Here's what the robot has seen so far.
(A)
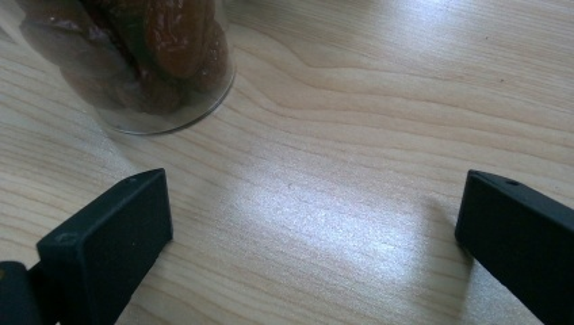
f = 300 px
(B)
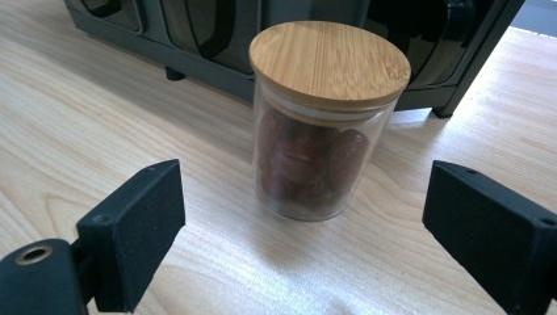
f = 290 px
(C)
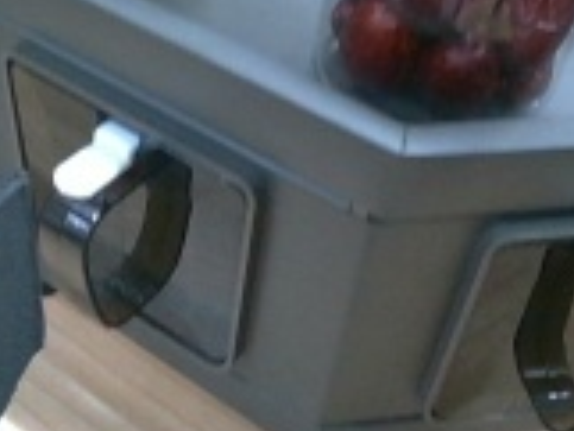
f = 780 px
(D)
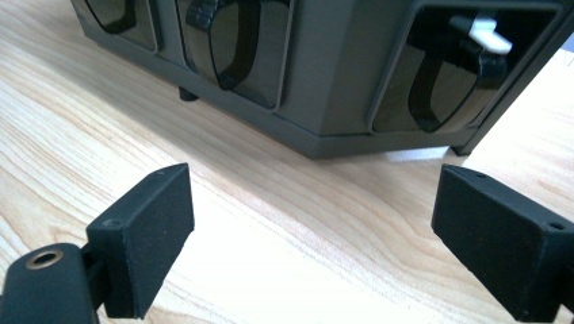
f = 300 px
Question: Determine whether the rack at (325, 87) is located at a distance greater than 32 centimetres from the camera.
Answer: no

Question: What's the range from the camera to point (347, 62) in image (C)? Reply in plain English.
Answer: 17.2 centimetres, roughly.

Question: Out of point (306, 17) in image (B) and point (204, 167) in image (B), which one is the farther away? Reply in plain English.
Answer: Point (204, 167) in image (B).

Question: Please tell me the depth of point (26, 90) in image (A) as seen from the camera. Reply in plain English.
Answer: Looks like 13.1 centimetres.

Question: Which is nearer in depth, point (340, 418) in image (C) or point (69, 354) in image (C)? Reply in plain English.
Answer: Looks like point (340, 418) in image (C).

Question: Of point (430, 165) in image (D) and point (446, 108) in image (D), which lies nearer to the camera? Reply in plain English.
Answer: Point (446, 108) in image (D) is in front.

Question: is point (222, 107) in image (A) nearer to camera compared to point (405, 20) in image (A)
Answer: yes

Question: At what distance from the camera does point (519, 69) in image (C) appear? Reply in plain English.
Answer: 16.2 centimetres from the camera.

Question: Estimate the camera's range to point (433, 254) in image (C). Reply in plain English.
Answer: Close to 16.7 centimetres.

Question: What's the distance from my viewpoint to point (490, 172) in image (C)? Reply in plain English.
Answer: Approximately 15.0 centimetres.

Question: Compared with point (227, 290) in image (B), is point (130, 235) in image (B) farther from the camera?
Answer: no

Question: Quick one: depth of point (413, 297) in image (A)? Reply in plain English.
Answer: 9.1 centimetres.

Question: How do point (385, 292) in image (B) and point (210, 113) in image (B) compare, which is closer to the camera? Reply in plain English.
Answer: Point (385, 292) in image (B) is nearer the lens.

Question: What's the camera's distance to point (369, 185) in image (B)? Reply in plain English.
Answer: 16.4 centimetres.

